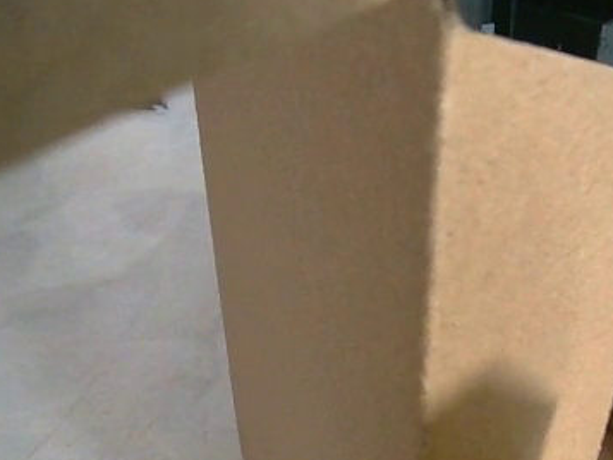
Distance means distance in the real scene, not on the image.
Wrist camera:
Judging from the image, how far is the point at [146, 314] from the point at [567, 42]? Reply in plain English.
Somewhere around 9.2 inches.
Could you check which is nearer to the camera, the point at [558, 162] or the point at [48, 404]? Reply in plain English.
The point at [558, 162] is closer to the camera.
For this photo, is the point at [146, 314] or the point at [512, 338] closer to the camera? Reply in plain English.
Should be the point at [512, 338].
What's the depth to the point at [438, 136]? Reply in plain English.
2.6 inches, roughly.
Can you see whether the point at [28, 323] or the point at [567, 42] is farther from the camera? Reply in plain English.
The point at [28, 323].
